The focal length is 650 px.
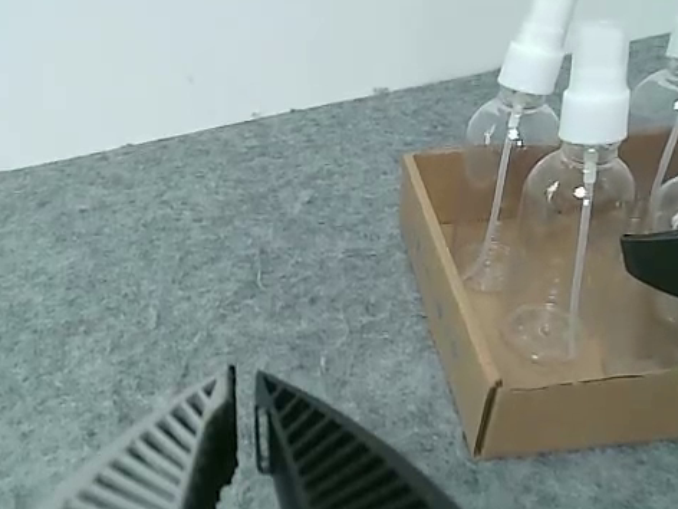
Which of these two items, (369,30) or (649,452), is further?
(369,30)

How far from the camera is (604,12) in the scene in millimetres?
490

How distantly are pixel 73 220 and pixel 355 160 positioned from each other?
0.164 meters

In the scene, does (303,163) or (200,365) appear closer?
(200,365)

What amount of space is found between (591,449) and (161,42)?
0.334m

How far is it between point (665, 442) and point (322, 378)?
0.132 meters

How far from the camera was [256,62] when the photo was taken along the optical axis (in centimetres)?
43.4

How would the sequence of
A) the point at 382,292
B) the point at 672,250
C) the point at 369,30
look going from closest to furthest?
the point at 672,250 → the point at 382,292 → the point at 369,30

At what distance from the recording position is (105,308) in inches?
12.03

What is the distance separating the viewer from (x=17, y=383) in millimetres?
277

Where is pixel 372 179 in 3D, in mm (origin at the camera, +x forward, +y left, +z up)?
(370, -19, 43)

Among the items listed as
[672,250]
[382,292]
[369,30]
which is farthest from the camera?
[369,30]

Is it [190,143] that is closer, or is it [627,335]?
[627,335]

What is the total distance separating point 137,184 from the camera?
1.236ft

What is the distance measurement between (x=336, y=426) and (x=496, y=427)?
0.478ft

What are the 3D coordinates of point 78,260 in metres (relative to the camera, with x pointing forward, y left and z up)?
(0.330, 0.135, -0.003)

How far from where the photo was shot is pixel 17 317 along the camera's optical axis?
0.304 meters

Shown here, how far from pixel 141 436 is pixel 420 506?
0.044 metres

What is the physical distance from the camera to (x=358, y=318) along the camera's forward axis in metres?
0.294

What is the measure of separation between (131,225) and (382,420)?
179 millimetres

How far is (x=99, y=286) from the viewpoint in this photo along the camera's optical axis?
1.036 feet

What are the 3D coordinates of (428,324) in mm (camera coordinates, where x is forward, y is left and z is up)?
(289, -40, -31)

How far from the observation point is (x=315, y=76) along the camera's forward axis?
0.450 m
